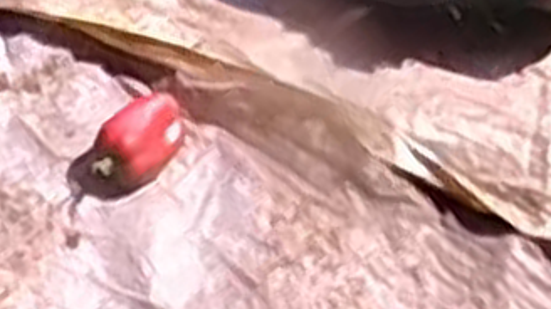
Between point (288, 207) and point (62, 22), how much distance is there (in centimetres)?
30.7

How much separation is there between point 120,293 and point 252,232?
149 mm

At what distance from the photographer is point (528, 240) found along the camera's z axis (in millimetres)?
1263

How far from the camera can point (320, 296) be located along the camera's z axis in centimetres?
122.5

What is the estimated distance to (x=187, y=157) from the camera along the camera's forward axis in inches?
50.82

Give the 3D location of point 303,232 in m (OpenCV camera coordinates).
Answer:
(0.027, 0.077, 1.265)

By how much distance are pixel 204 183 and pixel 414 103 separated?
231mm

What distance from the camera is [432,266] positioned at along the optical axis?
125.0 cm

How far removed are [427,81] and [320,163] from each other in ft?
0.522

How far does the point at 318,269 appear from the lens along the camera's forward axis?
48.80 inches

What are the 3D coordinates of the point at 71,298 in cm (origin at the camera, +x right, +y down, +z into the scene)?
(-19.1, 13.5, 119.0)

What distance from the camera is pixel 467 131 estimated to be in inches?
51.48

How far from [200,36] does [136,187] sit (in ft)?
0.636

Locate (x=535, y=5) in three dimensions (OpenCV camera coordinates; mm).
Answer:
(274, -157, 1358)

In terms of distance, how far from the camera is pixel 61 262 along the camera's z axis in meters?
1.210

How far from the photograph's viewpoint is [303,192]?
129.1 centimetres

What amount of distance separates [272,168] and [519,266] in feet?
0.855

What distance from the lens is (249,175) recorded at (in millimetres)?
1298
